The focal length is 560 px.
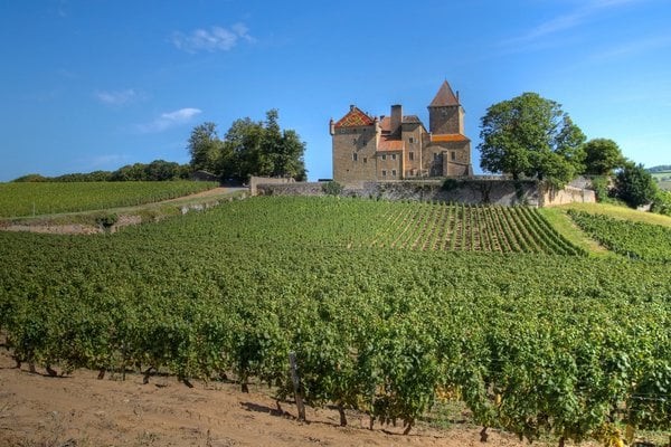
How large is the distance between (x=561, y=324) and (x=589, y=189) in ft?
194

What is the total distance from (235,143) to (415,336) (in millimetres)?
64831

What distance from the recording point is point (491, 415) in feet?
35.3

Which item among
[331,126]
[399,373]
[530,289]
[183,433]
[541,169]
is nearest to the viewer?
[183,433]

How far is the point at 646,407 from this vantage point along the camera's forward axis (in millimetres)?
10484

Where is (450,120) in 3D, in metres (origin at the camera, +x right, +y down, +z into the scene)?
(15.07, -13.60, 73.44)

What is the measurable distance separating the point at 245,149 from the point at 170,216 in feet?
72.0

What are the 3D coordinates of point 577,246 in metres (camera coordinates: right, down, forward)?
(18.17, 1.72, 41.94)

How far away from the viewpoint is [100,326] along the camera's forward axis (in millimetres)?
14953

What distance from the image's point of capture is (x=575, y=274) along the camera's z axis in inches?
1144

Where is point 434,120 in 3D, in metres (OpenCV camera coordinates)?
(13.13, -13.72, 74.12)

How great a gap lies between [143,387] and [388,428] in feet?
19.3

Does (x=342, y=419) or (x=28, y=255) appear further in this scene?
(x=28, y=255)

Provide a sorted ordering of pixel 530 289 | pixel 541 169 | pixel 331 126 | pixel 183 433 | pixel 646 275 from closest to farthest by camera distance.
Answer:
1. pixel 183 433
2. pixel 530 289
3. pixel 646 275
4. pixel 541 169
5. pixel 331 126

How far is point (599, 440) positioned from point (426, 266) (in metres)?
21.9

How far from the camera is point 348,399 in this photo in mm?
11656

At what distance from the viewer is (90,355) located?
1475 cm

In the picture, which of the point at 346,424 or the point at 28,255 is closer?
the point at 346,424

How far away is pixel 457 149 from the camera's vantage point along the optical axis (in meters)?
71.2

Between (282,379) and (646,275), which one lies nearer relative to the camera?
(282,379)

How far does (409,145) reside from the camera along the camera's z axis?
70750 millimetres

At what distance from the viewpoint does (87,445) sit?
8.61 metres

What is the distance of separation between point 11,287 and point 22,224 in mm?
25956
